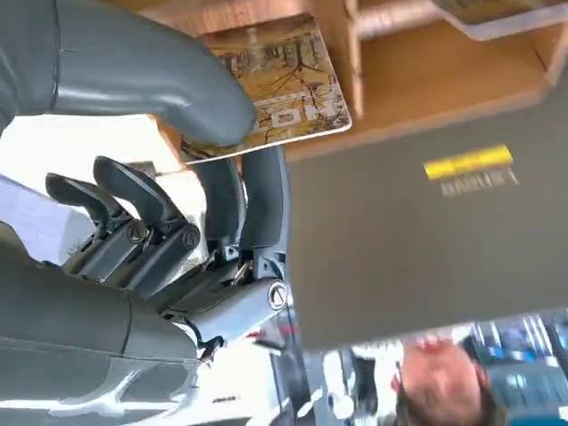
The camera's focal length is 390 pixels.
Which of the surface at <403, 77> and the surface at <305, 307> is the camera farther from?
The surface at <305, 307>
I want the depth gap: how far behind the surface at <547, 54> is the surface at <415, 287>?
10.7 centimeters
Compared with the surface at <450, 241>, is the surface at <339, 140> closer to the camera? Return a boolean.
True
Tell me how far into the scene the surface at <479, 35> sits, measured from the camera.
15.0 centimeters
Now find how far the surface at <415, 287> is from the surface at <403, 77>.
16.9 centimeters
